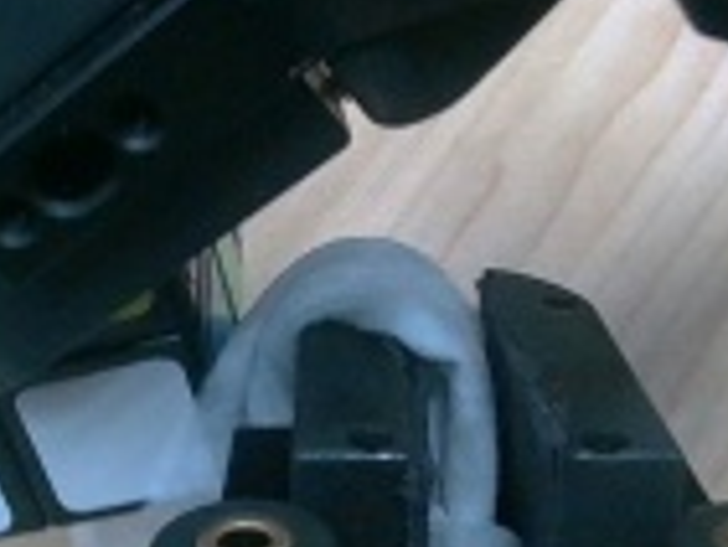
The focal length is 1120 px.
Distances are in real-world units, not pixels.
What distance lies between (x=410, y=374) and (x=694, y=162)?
0.495 ft

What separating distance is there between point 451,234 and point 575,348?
0.434 feet

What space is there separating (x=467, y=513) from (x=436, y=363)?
0.01 m

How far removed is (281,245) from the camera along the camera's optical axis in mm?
230

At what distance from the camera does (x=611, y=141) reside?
9.19 inches

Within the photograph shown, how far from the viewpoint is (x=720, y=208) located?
215 millimetres

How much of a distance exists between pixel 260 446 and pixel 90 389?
0.122 feet

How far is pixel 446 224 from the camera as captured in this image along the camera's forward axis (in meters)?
0.23

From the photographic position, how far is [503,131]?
0.24 m

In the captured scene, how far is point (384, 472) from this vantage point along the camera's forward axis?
0.247 ft

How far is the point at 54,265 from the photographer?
0.311 feet

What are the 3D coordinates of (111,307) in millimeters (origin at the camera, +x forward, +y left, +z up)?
(98, 22, -3)

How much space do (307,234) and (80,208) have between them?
0.14m

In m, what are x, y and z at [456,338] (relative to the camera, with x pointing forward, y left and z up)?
(0.094, -0.008, -0.005)

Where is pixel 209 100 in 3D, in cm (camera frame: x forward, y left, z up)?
(8.5, 1.2, 1.3)

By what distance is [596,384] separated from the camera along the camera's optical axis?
0.278 ft

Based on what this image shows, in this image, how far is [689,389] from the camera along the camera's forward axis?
189 millimetres

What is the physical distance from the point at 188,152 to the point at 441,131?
0.531 feet
